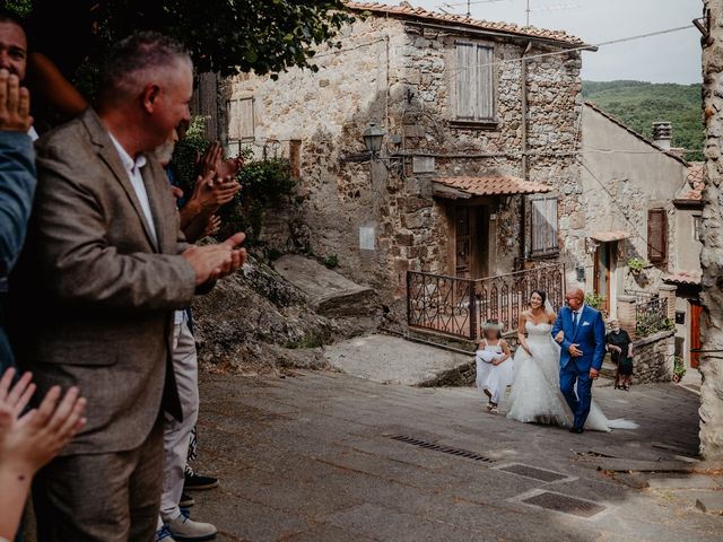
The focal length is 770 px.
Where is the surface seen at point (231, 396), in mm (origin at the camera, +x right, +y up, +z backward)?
(-1226, -1183, -7270)

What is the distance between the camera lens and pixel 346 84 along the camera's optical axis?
15.0 metres

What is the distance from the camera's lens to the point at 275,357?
9.79 m

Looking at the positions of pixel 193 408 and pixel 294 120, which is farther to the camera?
pixel 294 120

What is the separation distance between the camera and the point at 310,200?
15.9m

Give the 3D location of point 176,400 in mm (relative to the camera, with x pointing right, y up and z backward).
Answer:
(-543, -380, -2275)

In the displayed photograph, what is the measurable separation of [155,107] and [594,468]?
488 centimetres

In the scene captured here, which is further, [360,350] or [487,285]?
[487,285]

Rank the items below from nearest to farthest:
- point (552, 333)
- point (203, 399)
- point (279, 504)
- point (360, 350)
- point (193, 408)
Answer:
1. point (193, 408)
2. point (279, 504)
3. point (203, 399)
4. point (552, 333)
5. point (360, 350)

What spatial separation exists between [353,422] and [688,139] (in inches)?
1292

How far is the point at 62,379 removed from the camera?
76.5 inches

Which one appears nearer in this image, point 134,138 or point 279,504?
point 134,138

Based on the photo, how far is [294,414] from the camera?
263 inches

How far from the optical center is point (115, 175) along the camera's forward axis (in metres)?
2.02

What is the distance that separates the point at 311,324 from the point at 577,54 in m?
9.51

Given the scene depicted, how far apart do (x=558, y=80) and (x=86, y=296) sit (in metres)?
16.4

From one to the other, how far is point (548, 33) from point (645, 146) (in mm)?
5155

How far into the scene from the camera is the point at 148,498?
7.47ft

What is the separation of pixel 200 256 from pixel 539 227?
50.4ft

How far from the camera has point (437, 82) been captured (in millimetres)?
14586

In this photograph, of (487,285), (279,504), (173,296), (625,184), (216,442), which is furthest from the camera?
(625,184)

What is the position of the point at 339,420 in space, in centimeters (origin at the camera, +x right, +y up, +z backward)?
(-19, -128, -664)

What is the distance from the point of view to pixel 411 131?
1425 cm
